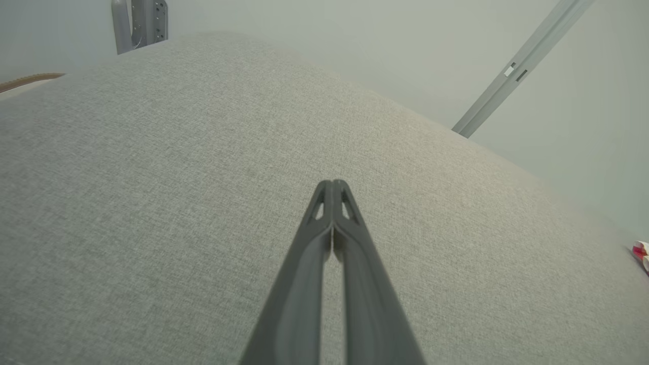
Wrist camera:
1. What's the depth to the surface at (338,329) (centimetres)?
15.3 cm
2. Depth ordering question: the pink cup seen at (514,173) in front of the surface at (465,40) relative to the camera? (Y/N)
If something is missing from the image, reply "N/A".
N/A
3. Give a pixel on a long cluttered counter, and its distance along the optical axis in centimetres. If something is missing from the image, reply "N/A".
N/A
